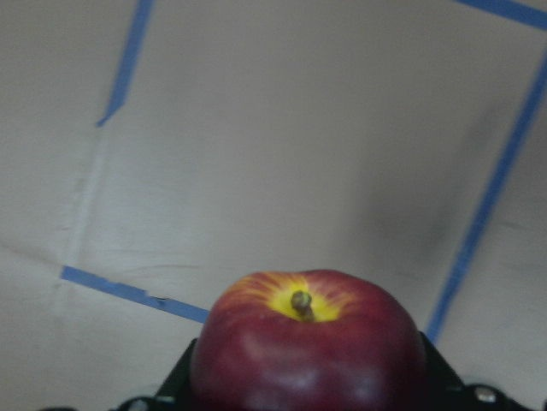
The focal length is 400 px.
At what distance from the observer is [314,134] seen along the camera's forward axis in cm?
24.8

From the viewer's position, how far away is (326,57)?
0.241 meters

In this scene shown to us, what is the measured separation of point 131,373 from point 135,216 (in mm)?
112

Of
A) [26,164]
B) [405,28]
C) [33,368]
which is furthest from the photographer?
[33,368]

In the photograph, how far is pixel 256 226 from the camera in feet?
0.846

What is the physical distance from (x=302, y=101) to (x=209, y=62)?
0.202 feet

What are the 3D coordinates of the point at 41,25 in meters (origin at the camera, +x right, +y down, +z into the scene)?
(-0.145, -0.112, 0.245)

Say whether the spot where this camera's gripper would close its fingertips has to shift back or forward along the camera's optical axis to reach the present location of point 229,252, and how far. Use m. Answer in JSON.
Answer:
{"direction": "forward", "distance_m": 0.101}

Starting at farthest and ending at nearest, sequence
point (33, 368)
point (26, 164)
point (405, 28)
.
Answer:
1. point (33, 368)
2. point (26, 164)
3. point (405, 28)

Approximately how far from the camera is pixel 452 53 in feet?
0.780

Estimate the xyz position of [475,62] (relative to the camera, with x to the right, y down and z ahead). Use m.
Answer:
(0.120, -0.086, 0.238)

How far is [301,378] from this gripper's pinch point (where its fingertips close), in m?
0.053

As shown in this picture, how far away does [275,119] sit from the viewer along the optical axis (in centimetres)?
24.7

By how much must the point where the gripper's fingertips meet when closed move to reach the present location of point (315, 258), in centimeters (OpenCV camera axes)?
(1.5, -2.3, 9.9)

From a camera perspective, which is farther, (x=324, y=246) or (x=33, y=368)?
(x=33, y=368)

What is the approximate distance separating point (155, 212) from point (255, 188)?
0.221 feet

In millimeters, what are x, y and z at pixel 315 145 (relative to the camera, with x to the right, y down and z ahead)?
(25, -38, 249)

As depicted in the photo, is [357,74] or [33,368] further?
[33,368]

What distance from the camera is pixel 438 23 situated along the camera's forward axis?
236mm

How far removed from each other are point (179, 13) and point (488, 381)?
1.023 feet

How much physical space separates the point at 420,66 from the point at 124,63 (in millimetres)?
181

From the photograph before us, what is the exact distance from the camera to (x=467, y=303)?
0.854ft

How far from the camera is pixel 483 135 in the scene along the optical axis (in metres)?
0.244

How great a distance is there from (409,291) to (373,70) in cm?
14.2

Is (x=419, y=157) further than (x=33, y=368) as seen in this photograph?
No

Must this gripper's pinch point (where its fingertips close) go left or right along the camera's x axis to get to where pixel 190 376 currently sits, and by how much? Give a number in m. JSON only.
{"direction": "left", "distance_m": 0.038}

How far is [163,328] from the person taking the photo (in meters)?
0.271
